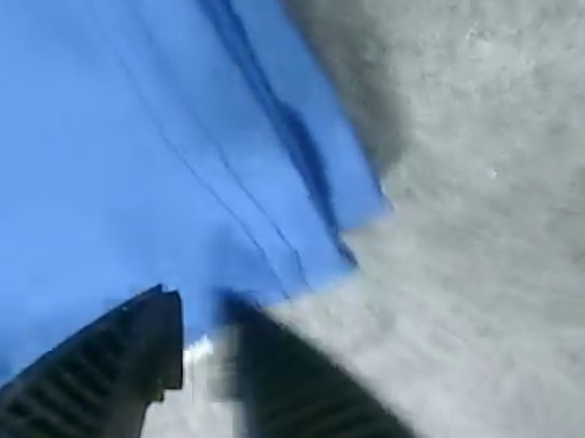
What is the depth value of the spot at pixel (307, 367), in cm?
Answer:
11.1 centimetres
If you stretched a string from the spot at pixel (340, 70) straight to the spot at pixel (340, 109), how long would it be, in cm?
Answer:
0.8 centimetres
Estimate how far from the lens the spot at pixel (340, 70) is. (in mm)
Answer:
160 millimetres
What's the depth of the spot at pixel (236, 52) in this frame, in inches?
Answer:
6.1 inches
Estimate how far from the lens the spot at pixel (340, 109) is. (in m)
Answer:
0.162 metres
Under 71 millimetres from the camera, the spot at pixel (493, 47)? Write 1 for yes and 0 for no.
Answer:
0
